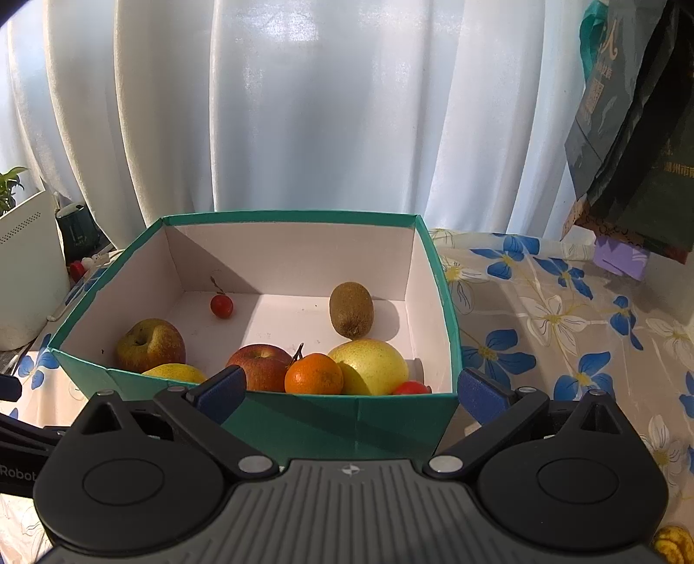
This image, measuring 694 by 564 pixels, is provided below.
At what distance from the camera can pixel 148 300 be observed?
299mm

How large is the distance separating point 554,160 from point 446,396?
1.576 ft

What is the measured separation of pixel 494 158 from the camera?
1.422ft

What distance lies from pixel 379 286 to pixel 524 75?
374 mm

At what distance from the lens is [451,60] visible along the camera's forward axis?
354 millimetres

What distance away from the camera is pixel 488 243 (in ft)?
1.495

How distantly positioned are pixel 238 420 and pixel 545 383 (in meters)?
0.279

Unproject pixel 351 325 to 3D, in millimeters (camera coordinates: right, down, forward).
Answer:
(0, 31, 300)

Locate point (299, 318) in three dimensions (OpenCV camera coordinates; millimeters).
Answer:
(-55, 28, 343)

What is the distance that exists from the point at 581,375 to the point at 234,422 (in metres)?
0.333

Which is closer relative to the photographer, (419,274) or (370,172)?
(419,274)

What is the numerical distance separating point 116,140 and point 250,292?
0.362m

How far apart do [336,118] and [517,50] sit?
0.945ft

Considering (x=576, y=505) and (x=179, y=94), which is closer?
(x=576, y=505)

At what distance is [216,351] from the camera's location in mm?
302

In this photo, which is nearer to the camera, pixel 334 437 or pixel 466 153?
pixel 334 437

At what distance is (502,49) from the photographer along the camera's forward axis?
319 mm

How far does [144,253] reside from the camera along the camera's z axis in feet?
0.947

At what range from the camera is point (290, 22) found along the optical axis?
308mm

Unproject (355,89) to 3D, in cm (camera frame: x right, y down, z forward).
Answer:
(0.7, -28.0, 38.4)

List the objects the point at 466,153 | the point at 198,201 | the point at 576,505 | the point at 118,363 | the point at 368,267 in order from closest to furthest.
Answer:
the point at 576,505 < the point at 118,363 < the point at 368,267 < the point at 466,153 < the point at 198,201

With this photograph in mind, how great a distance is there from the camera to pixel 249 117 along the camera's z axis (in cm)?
38.6

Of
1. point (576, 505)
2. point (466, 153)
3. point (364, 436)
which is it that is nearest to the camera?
point (576, 505)
